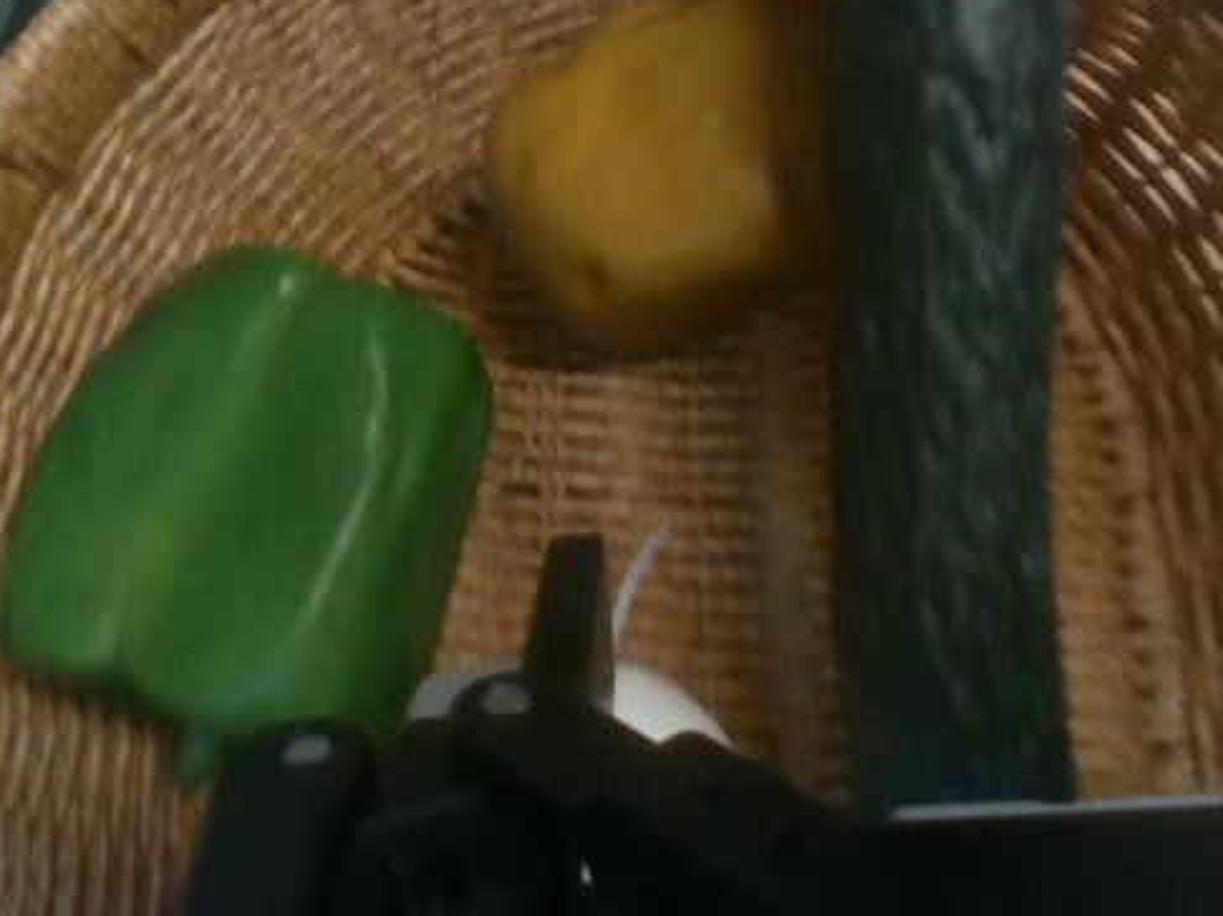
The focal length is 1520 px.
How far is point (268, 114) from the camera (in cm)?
29.5
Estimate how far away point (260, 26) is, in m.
0.288
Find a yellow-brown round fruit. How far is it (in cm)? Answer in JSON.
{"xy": [646, 175], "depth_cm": 26.1}
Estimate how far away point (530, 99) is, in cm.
26.8
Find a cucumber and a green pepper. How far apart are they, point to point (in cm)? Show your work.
Cucumber: pixel (949, 261), depth ≈ 21.0 cm
Green pepper: pixel (255, 488), depth ≈ 24.1 cm
Offset across the image ≈ 10.9 cm
Depth offset = 24.1 − 21.0 = 3.1 cm
Total distance = √(offset across the image² + depth offset²) = √(10.9² + 3.1²) = 11.3 cm
